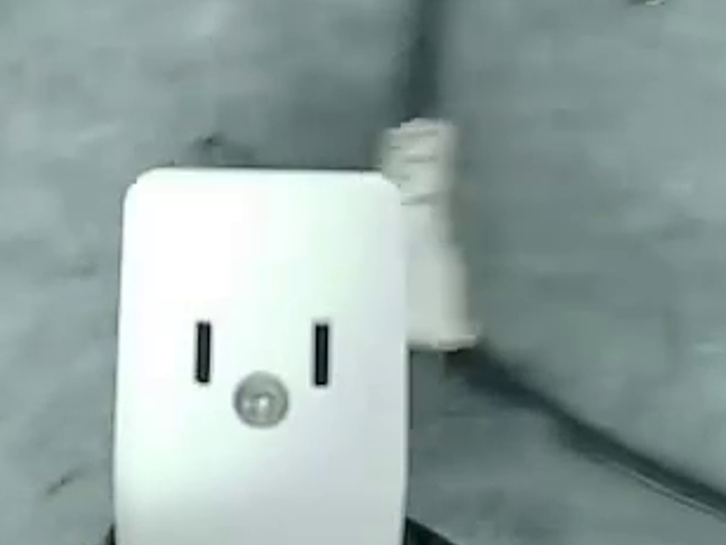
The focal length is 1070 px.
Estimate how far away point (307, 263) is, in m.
0.110
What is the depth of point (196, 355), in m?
0.109
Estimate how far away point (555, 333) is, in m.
0.175
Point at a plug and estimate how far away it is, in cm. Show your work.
Location: (265, 289)
Opposite edges: (114, 445), (406, 445)
Size in the image = 406 - 114 = 292 px
Physical size ≈ 3.0 cm
Depth = focal length × physical size / size in the image = 1070 × 3.0 / 292 = 11.0 cm
